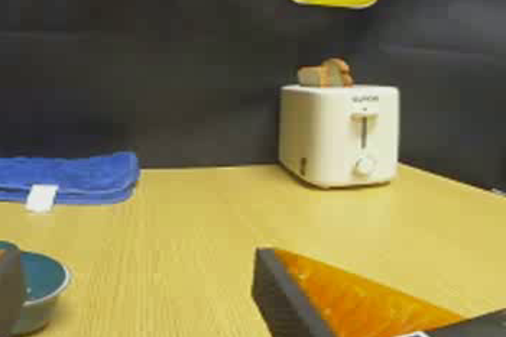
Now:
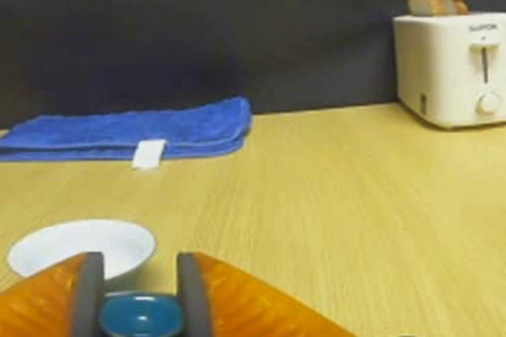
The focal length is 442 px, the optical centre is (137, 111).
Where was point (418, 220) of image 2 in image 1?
hidden
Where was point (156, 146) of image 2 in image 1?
[49, 191]
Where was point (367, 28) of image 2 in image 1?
[255, 95]
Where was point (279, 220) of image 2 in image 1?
[173, 264]
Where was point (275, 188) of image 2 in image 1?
[164, 237]
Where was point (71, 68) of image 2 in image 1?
out of view
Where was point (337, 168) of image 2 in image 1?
[222, 221]
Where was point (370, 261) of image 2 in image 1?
hidden
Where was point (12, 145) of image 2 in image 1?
out of view
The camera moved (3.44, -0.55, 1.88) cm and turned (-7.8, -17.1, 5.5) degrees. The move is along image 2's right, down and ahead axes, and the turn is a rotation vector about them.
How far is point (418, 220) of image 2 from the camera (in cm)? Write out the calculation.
Same point in image 1: hidden, so can't triangulate
Estimated depth ≈ 26.5 cm
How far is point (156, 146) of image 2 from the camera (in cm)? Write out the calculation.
Same point in image 1: (49, 191)
Lens distortion: too large to triangulate
Estimated depth ≈ 53.5 cm
